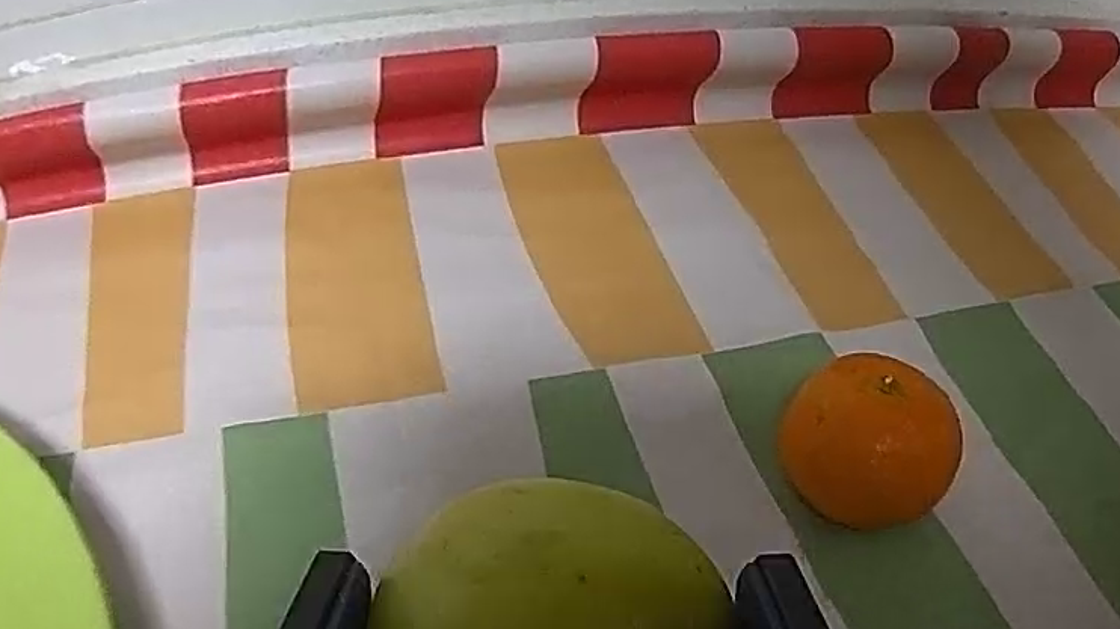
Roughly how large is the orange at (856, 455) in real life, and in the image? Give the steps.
True size ~ 4.0 cm
Endpoints: (808, 504), (932, 380)
Size in the image = sqrt((932 - 808)**2 + (504 - 380)**2) = 175 px
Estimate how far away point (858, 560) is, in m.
0.201
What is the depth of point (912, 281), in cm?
27.3
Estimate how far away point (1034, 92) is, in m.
0.357
